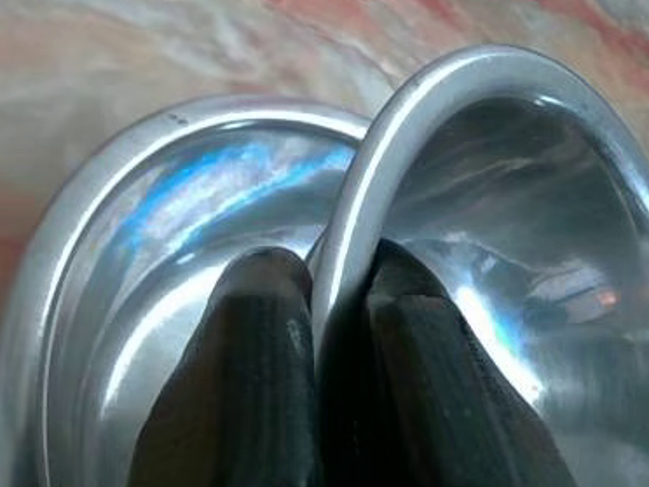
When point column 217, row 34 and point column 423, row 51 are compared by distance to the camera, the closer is point column 217, row 34.
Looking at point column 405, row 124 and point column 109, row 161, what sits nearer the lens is point column 405, row 124.
